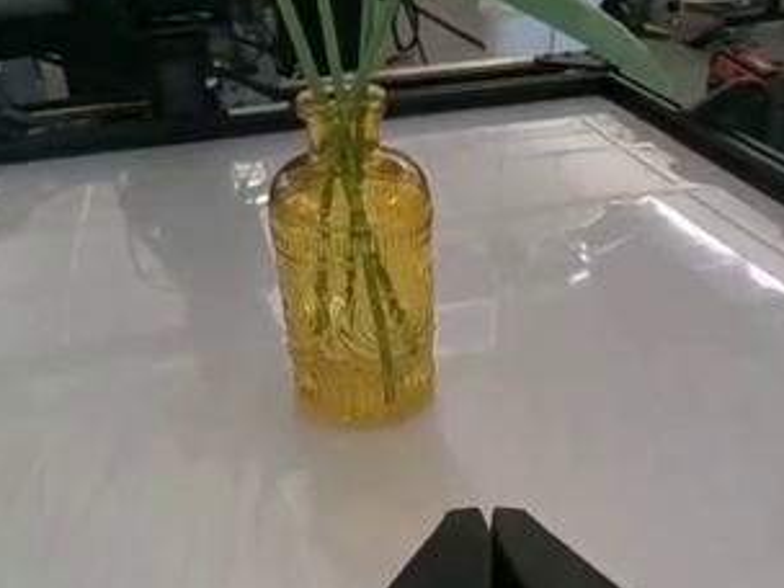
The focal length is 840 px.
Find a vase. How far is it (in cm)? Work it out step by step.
Pixel: (352, 205)
Opposite edges: (348, 110), (355, 424)
Apparent span = sqrt((355 - 348)^2 + (424 - 110)^2) = 314 px
Actual span: about 12.4 cm
Distance from the camera = focal length * actual span / apparent span = 840 * 12.4 / 314 = 33.2 cm
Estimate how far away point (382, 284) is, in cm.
32.6
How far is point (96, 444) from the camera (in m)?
0.346
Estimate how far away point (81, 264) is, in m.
0.492
